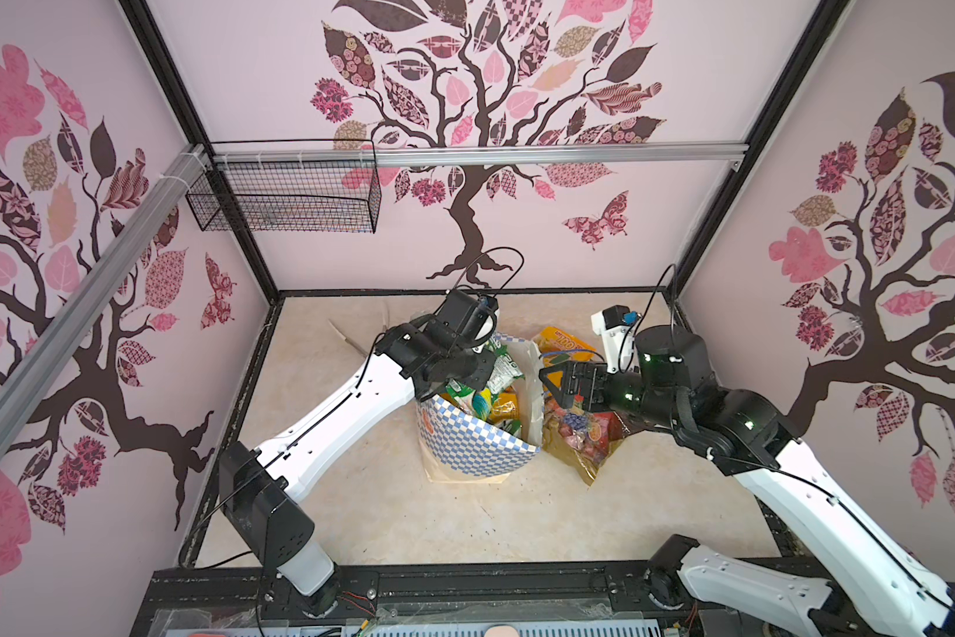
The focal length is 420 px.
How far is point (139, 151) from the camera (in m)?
0.758
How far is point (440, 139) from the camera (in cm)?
93.9
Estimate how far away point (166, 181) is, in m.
0.806
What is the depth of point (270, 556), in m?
0.446
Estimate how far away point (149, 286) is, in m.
0.783
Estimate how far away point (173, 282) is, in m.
0.852
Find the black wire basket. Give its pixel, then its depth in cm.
(274, 198), 124.1 cm
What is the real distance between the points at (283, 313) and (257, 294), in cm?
9.8
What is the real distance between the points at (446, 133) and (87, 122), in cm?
62.0
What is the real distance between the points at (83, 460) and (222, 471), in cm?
38.7
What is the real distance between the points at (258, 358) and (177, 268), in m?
0.365
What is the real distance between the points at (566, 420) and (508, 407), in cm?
12.6
